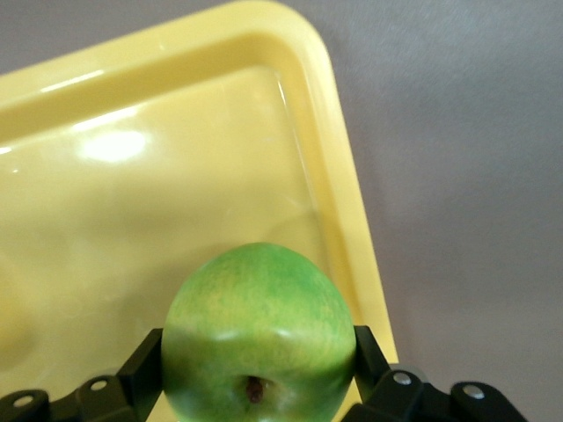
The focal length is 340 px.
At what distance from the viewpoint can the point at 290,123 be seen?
18.4cm

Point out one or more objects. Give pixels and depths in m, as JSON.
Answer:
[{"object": "tray floor", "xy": [133, 221], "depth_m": 0.201}, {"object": "apple", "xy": [258, 335], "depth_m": 0.114}]

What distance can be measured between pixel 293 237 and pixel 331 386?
0.306ft

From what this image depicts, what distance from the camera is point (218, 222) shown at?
20.1cm

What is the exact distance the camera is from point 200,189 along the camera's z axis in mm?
196

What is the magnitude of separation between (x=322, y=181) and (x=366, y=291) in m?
0.063

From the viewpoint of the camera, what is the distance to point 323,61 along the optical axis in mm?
153

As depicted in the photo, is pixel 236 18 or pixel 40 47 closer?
pixel 236 18

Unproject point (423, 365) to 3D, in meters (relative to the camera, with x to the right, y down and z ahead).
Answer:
(0.096, 0.105, 0.231)

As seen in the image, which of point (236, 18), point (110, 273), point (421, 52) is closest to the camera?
point (236, 18)

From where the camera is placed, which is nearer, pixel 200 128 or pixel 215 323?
pixel 215 323

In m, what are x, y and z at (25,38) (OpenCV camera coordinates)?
(-0.139, -0.094, 0.182)

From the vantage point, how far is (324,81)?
156 millimetres

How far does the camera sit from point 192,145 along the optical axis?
189 millimetres

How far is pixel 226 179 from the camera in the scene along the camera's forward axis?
0.194 m

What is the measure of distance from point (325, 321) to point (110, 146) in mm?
151

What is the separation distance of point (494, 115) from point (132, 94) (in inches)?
7.80

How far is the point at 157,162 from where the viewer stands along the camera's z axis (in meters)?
0.192
